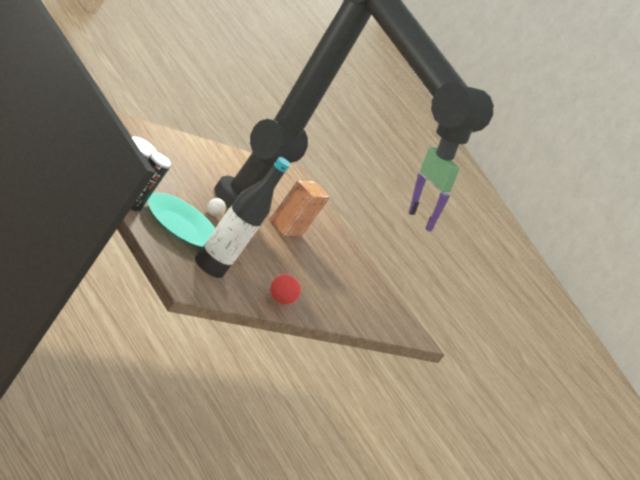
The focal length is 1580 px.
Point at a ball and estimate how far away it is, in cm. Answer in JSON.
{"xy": [216, 207], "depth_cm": 368.4}
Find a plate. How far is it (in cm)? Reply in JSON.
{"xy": [181, 218], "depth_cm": 358.5}
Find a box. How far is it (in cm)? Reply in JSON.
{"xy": [299, 208], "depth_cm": 384.7}
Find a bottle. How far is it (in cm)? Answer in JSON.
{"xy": [240, 223], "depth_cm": 339.4}
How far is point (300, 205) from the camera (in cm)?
384.6
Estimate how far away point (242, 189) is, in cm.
380.5
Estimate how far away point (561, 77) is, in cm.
754.9
